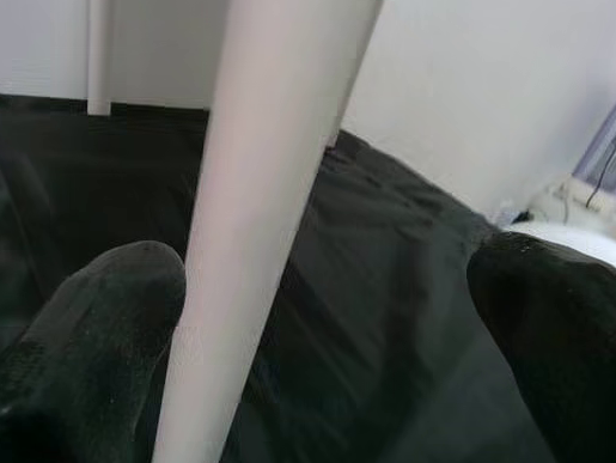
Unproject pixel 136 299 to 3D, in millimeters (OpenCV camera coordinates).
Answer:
(-27, 11, 75)

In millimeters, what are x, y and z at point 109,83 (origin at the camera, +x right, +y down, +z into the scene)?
(-238, -178, 569)

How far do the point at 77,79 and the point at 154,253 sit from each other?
0.537 m

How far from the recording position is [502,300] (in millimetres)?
89

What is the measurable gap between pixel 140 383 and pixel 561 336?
65mm

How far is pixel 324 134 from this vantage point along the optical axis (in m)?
0.110

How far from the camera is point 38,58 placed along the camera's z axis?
0.508m

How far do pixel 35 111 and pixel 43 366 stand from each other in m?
0.567

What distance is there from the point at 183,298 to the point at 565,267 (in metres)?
0.068

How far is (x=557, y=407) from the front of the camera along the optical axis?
0.074 meters

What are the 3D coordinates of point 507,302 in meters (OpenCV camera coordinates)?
(0.035, 0.012, 0.087)

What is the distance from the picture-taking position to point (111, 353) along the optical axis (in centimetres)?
6.5

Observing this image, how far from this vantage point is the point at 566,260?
0.079 meters

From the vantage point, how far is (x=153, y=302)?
0.080 m

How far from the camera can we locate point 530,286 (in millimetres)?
81

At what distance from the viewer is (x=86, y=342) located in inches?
2.46
